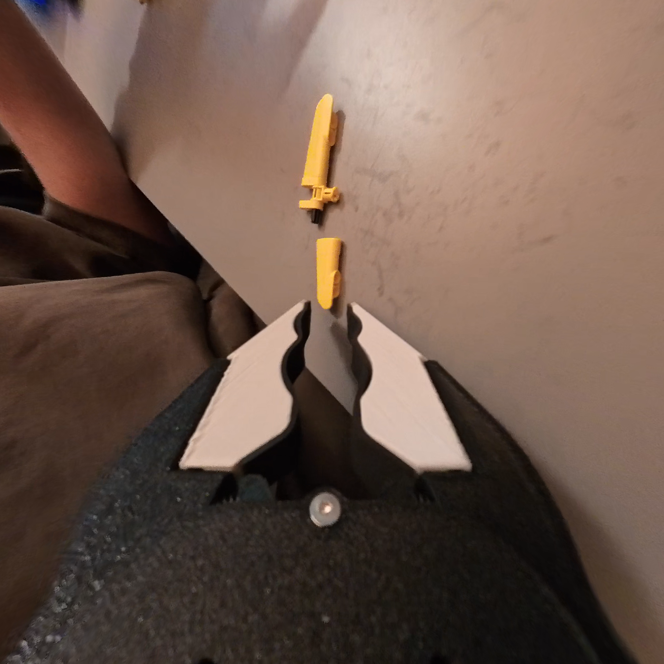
Question: Estimate the camera's range to the grey table at <503, 215>. (Unit: centimetres) Digits only.
Answer: 11.4

Question: Estimate the camera's range to pixel <110, 216>. (Unit: centimetres) Digits only.
Answer: 29.5

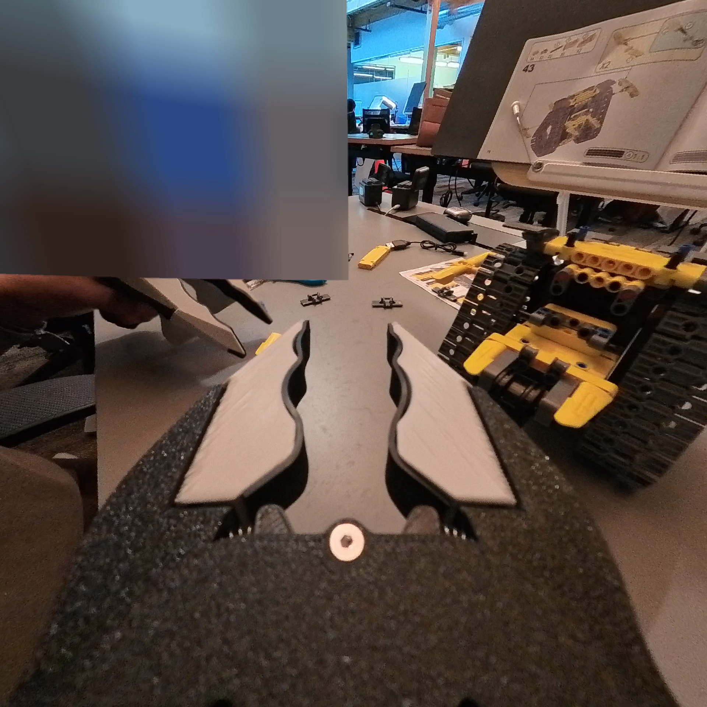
Question: Estimate the camera's range to the stand at <626, 180>. (Unit: centimetres) Digits only.
Answer: 28.7

Question: Estimate the camera's range to pixel <224, 346>. (Unit: centimetres) Digits only.
Answer: 25.8

